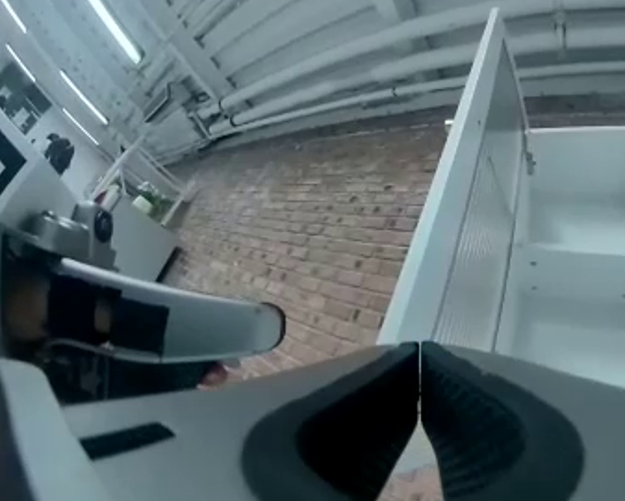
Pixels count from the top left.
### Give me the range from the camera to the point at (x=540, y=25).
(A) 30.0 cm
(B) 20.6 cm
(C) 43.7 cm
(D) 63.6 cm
(D) 63.6 cm

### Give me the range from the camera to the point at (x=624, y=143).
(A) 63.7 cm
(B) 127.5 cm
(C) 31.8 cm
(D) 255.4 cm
(C) 31.8 cm

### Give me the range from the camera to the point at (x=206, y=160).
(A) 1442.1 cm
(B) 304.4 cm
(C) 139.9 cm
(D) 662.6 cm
(B) 304.4 cm

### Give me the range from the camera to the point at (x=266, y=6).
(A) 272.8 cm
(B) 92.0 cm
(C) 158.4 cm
(C) 158.4 cm

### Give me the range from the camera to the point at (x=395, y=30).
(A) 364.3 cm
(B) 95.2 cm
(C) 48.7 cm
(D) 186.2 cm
(B) 95.2 cm

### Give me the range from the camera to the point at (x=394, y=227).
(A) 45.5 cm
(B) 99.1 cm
(B) 99.1 cm

